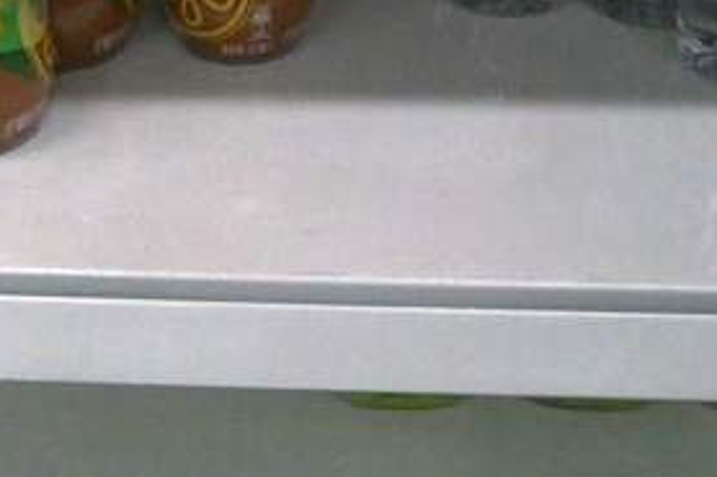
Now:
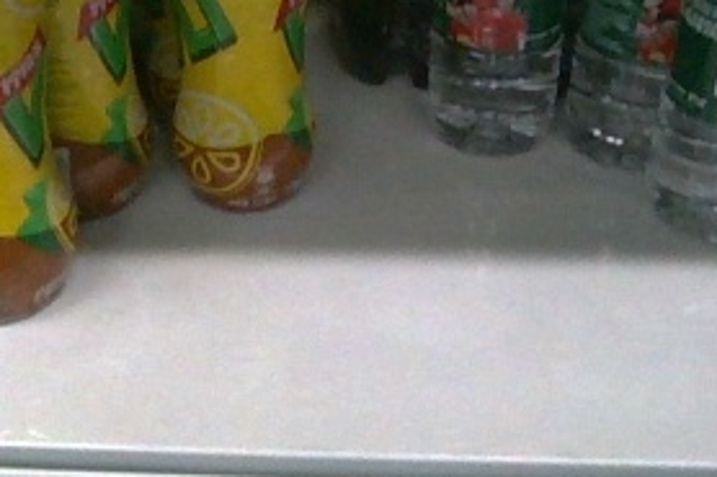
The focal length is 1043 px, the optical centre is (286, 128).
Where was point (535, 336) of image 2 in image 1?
[560, 173]
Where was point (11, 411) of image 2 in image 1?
out of view
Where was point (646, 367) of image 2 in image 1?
[684, 201]
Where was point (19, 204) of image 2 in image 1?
out of view
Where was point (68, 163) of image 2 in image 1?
out of view
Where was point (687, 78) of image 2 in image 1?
out of view
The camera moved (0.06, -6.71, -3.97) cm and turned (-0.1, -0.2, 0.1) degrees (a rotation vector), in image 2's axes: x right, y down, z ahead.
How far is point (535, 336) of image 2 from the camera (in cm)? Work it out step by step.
Match in image 1: (560, 173)
Lens distortion: small
Corrected for the turn = (560, 173) rotated by (0.1, 0.2, -0.1) degrees = (564, 171)
Shift in y = 171 - 336 = -165 px
Pixels from centre = 171 - 128 = 43 px
Depth = (focal length * move down - pixels from centre * move ahead) / shift = (1043 * (-6.71) - 43 * (-3.97)) / (-165) = (-6998.53 - (-170.71)) / (-165) = -6827.82 / (-165) = 41.4 cm
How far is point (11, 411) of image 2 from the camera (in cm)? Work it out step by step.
Match in image 1: out of view, so can't triangulate
Estimated depth: about 37.8 cm
